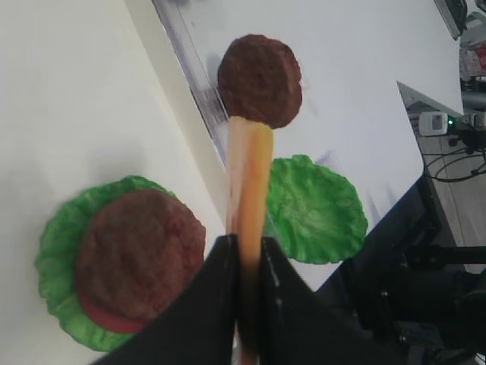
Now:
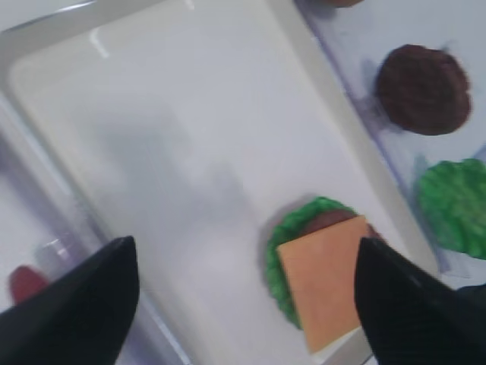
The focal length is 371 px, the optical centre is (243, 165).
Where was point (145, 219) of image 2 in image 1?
out of view
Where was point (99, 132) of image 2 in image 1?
out of view
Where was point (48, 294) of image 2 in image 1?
on the gripper
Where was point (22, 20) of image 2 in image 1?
out of view
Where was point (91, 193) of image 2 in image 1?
out of view
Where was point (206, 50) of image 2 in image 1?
out of view
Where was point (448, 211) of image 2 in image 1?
[279, 212]
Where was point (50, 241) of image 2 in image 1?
out of view
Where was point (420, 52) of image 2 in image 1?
[259, 41]
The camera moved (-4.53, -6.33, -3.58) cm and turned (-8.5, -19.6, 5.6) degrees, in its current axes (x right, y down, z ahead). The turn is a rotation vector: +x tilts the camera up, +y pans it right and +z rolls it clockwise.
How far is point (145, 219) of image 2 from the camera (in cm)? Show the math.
Same point in image 1: out of view, so can't triangulate
Estimated depth ≈ 29.5 cm
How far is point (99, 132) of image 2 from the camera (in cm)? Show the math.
Same point in image 1: out of view, so can't triangulate
Estimated depth ≈ 28.8 cm
